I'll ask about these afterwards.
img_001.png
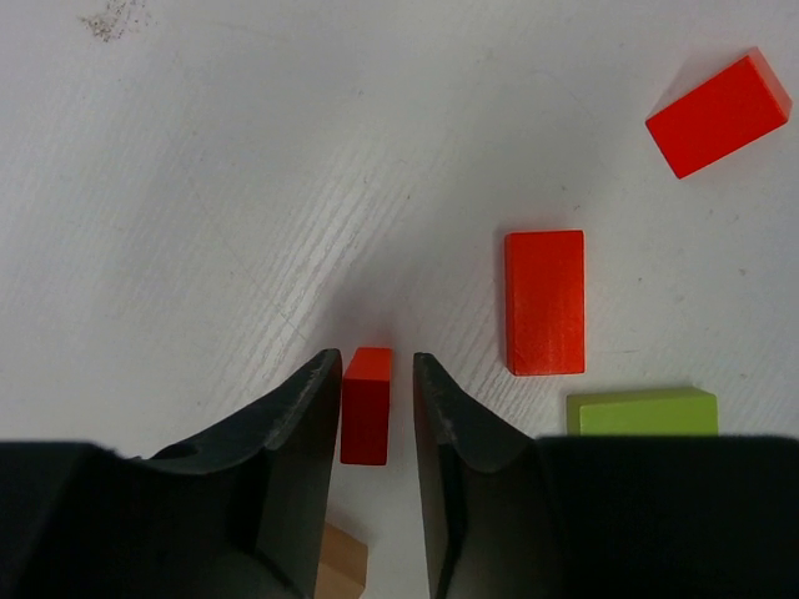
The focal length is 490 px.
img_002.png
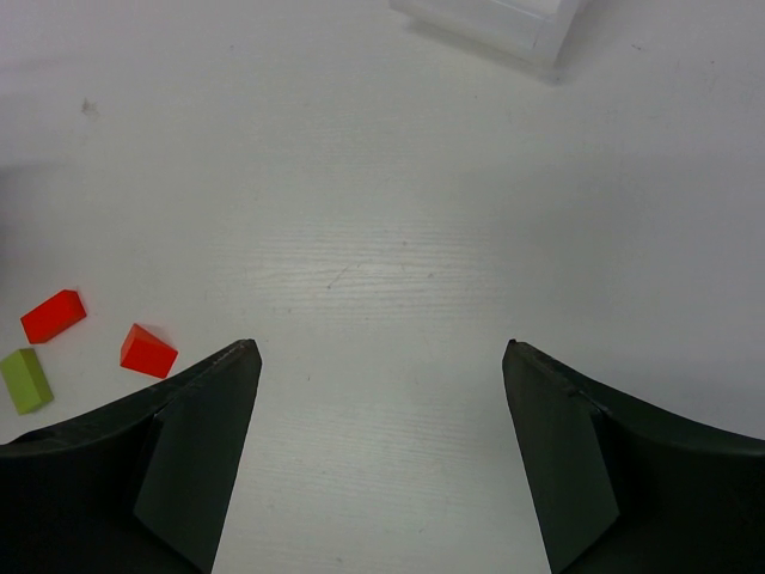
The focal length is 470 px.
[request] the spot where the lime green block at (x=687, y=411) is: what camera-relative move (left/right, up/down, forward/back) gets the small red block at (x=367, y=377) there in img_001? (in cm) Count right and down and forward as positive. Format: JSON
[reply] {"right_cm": 11.1, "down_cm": 1.7, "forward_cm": 3.6}
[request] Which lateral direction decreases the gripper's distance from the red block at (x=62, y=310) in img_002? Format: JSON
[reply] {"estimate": "left"}
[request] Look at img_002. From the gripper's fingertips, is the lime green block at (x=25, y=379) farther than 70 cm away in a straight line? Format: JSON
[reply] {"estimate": false}
